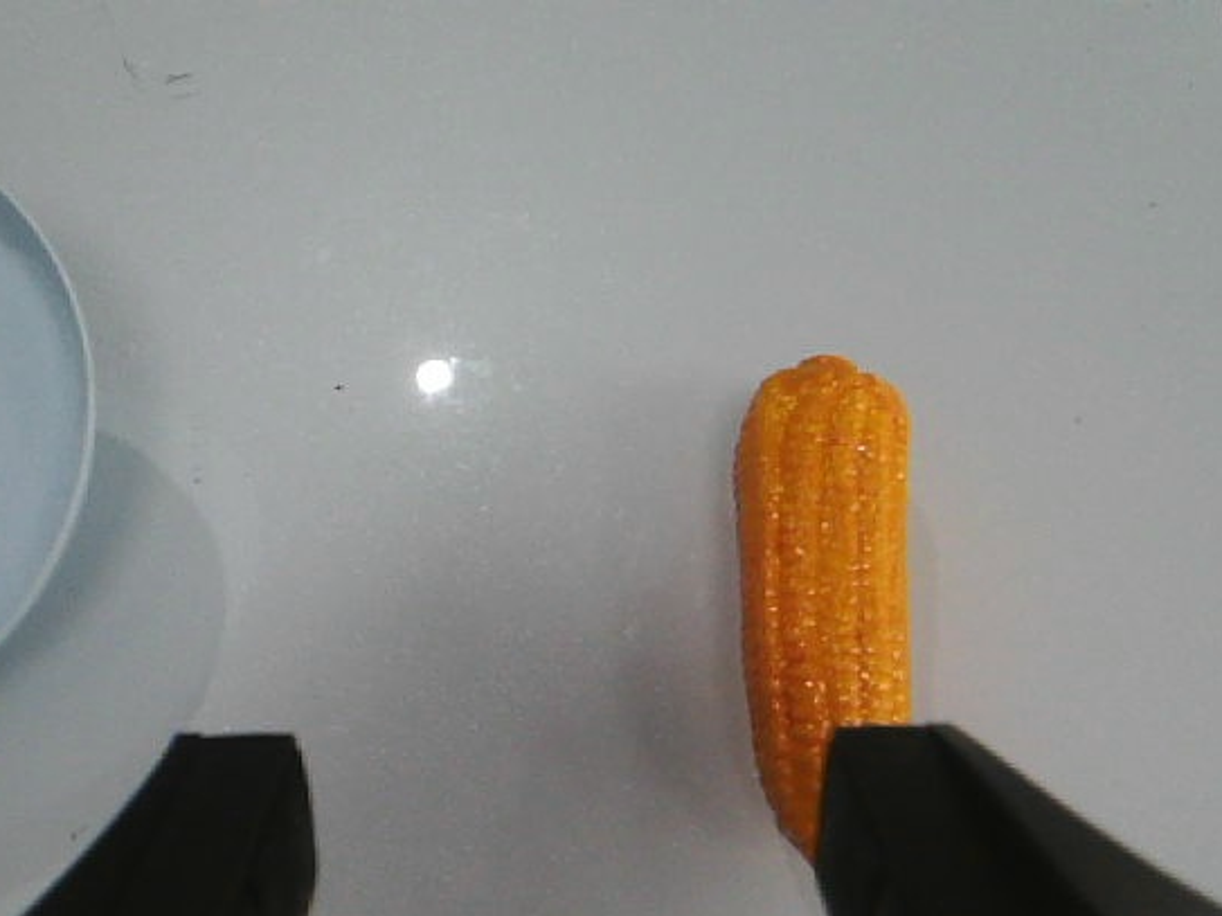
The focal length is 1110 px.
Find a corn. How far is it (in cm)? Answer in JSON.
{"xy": [824, 428], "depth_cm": 29.5}
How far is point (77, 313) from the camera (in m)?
0.360
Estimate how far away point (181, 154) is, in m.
0.415
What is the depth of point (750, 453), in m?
0.302
